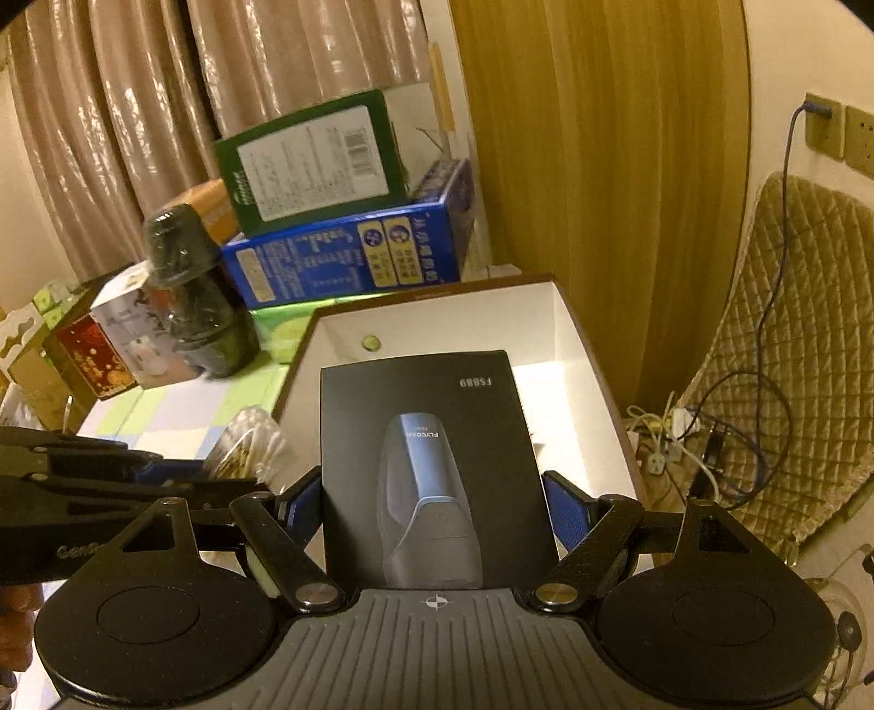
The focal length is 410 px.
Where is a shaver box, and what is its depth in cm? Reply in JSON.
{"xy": [435, 499], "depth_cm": 12.0}
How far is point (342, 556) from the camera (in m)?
0.11
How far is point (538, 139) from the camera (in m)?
0.51
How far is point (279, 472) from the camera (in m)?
0.18
